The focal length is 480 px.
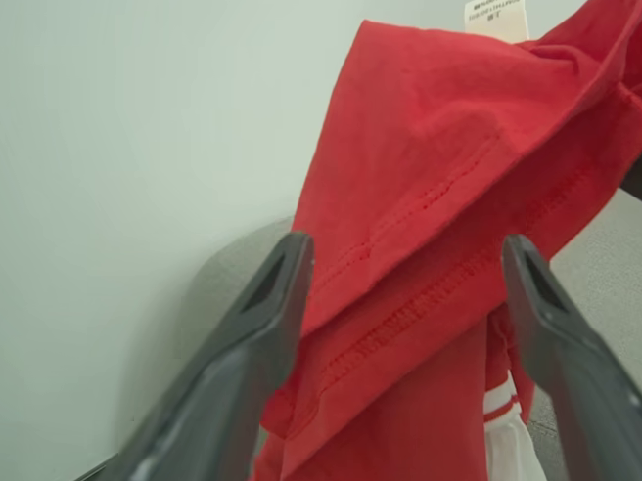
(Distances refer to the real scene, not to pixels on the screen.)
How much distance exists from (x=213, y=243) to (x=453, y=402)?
0.509 m

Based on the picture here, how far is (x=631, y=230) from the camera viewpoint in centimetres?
62.1

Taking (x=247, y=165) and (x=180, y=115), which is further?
(x=247, y=165)

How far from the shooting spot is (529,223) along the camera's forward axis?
14.1 centimetres

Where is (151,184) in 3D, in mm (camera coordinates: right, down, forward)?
(-182, -62, 553)

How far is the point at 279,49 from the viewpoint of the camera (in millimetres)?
616

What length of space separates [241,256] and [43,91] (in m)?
0.238

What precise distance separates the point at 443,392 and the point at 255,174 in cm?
52.2

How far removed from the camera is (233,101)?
59.3 cm

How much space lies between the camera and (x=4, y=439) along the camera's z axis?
0.528m

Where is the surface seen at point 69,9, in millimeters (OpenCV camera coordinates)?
(-215, -201, 436)

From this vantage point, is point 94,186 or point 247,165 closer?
point 94,186

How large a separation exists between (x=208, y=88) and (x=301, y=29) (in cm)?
16.1

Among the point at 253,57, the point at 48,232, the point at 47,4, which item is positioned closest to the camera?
the point at 47,4

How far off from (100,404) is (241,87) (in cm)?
41.4

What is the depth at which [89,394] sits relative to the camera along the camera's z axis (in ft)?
1.933

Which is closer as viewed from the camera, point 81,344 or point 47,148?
point 47,148

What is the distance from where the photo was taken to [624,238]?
592mm

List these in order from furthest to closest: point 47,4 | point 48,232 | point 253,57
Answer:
point 253,57, point 48,232, point 47,4

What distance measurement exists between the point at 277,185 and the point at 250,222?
2.64 inches

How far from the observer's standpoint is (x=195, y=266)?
0.636 meters

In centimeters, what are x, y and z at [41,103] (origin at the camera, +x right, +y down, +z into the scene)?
(-24.1, -12.1, 44.8)

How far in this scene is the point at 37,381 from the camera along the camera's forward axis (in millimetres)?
536
